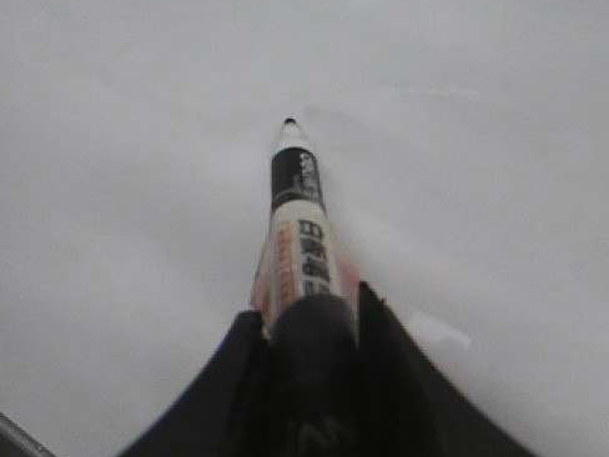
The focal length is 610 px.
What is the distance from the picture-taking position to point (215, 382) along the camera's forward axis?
88 millimetres

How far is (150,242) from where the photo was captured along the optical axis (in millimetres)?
296

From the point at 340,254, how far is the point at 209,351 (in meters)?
0.088

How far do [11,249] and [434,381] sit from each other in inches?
12.31

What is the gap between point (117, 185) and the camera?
0.301 m

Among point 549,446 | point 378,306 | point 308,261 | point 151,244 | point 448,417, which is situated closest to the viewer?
point 448,417

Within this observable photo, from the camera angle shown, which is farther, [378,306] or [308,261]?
[308,261]

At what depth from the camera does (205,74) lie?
0.260 meters

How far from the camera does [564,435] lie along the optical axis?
0.752 feet

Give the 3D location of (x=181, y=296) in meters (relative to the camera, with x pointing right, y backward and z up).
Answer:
(-0.058, -0.292, -0.032)

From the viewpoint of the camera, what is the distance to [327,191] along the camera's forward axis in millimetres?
239

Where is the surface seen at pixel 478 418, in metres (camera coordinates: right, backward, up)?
(0.022, -0.077, -0.023)

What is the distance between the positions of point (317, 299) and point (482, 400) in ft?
0.485

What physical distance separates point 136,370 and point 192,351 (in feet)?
0.144

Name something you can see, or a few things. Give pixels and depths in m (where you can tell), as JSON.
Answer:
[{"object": "marker", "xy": [298, 220], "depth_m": 0.158}, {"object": "board", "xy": [99, 91]}]

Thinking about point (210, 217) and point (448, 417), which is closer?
point (448, 417)

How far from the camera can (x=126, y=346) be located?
1.042 feet

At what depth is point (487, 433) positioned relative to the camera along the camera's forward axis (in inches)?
2.93
